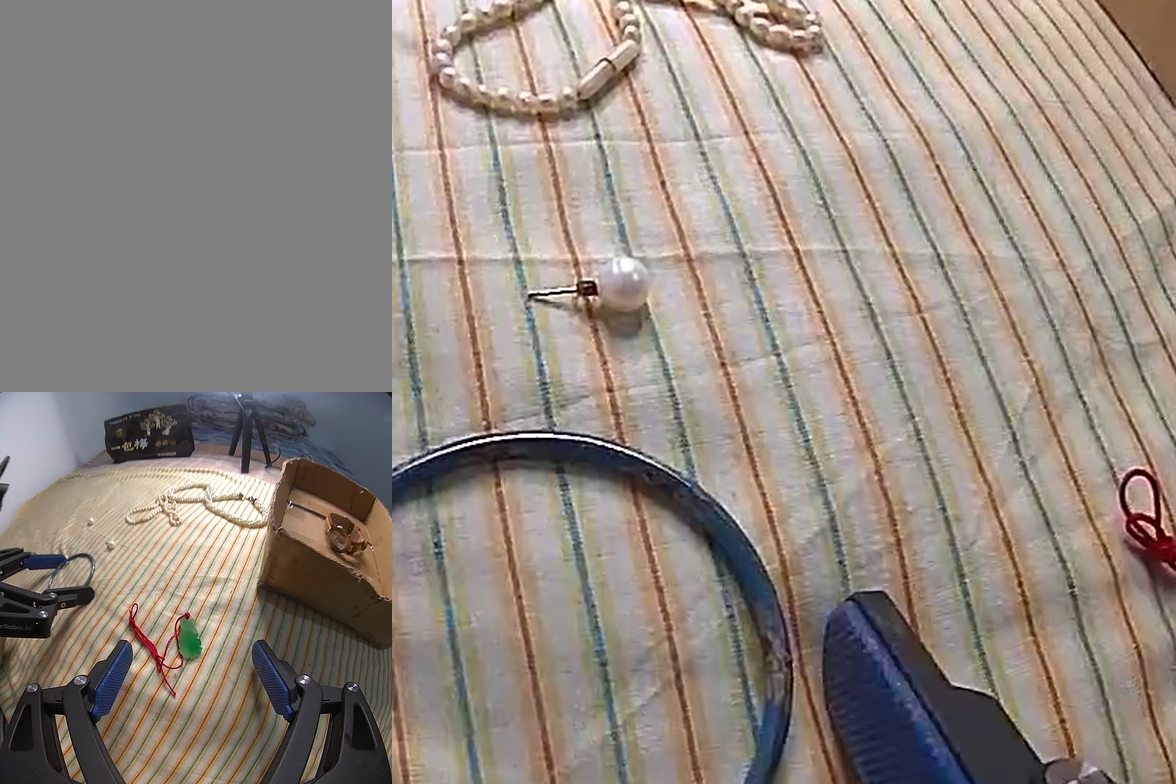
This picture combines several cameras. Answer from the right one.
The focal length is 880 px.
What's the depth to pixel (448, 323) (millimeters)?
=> around 126 mm
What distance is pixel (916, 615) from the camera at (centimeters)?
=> around 13 cm
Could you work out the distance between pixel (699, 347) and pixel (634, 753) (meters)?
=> around 0.06 m
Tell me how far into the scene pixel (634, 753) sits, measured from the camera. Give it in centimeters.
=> around 11 cm
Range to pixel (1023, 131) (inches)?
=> around 7 in
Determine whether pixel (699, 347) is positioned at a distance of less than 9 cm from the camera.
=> no
